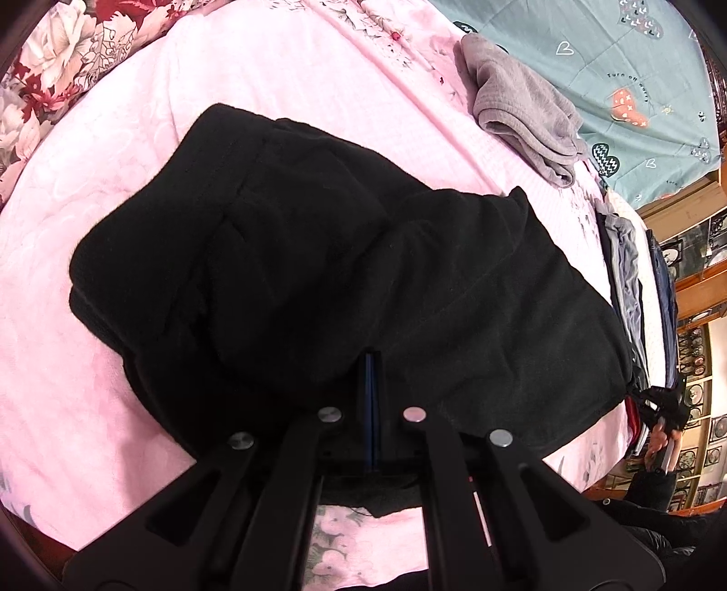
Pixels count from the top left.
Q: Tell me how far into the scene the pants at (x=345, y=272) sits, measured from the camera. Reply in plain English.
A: Somewhere near 11.9 centimeters.
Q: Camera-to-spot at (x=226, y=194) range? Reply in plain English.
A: 9.4 centimeters.
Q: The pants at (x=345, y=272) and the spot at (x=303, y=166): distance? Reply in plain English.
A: Roughly 5.3 centimeters in a straight line.
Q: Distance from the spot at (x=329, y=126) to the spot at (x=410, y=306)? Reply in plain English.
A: It's about 13.8 centimeters.
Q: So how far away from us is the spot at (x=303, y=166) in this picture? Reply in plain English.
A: About 11.6 centimeters from the camera.
